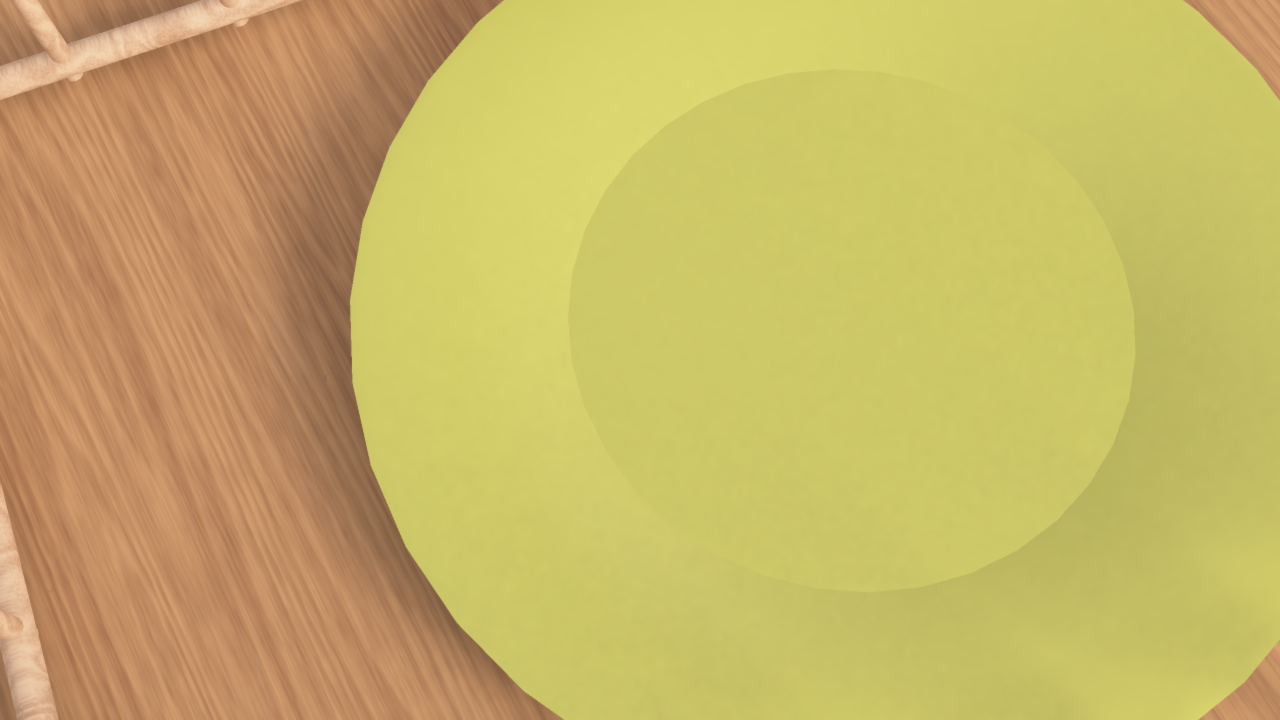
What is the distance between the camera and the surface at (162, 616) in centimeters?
34 cm
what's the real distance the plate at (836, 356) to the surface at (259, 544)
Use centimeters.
14 cm
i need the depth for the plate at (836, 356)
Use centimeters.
35 cm
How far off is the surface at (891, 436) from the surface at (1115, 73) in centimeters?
11 cm
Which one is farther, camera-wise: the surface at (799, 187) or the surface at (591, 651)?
the surface at (799, 187)
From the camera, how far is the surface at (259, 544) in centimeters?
34 cm
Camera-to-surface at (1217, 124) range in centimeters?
37 cm
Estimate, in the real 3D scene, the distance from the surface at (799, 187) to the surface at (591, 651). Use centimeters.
13 cm
